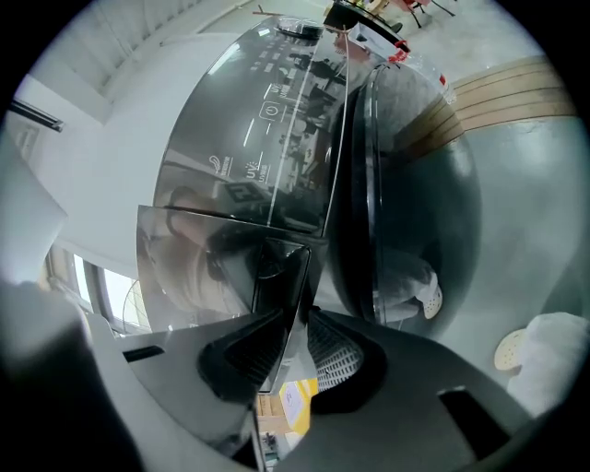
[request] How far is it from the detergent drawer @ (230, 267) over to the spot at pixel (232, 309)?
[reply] Approx. 4.0 centimetres
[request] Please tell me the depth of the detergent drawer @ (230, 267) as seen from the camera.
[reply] Approx. 10.4 centimetres
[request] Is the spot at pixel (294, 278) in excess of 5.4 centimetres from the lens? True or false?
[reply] True
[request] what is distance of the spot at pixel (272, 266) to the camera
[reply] Approx. 10.3 centimetres
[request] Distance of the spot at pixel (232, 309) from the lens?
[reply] Approx. 10.9 centimetres
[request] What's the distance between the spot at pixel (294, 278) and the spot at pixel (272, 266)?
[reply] Approx. 1.9 centimetres
